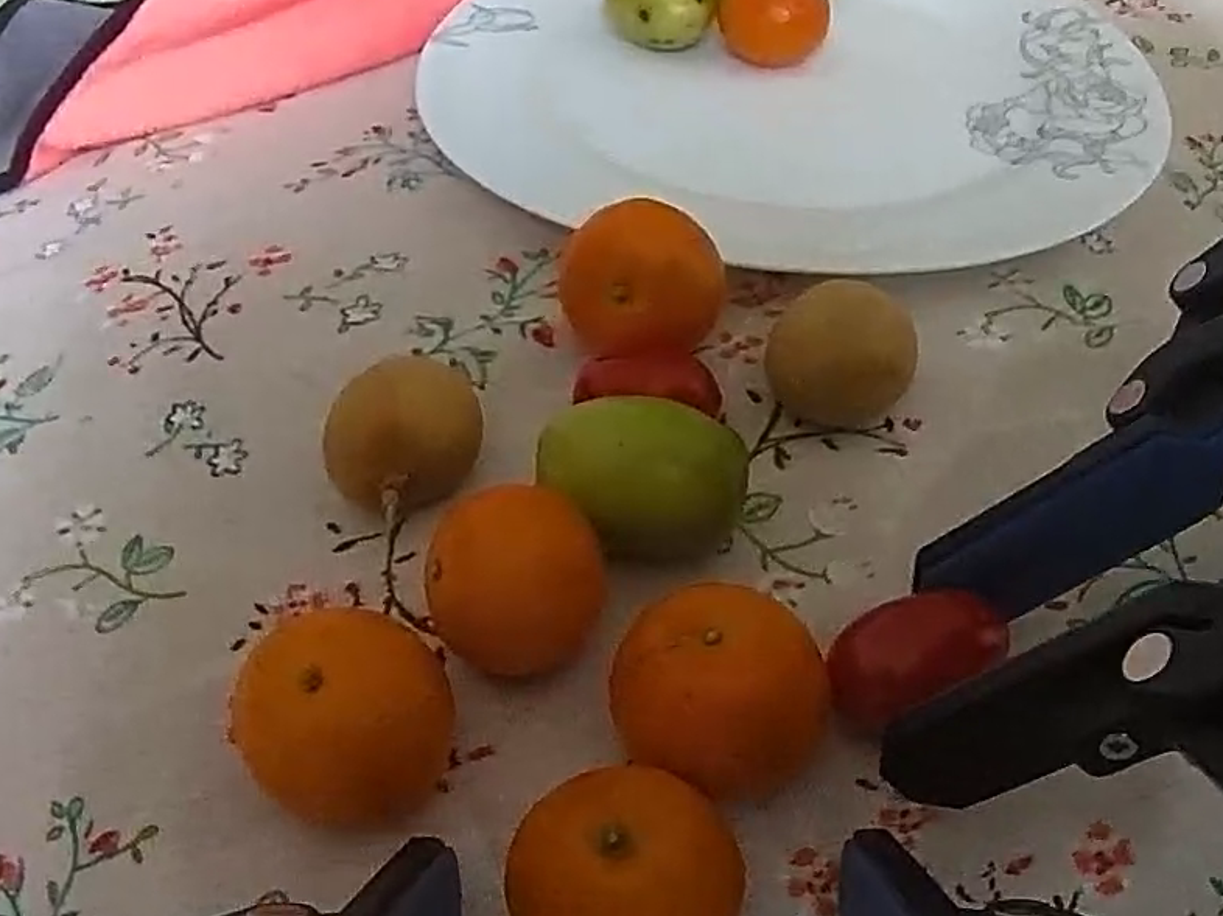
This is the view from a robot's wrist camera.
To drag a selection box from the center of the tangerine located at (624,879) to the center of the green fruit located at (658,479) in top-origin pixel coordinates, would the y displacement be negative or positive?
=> negative
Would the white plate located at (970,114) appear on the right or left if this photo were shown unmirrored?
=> right
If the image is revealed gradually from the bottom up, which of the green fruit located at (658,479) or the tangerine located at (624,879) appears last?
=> the green fruit
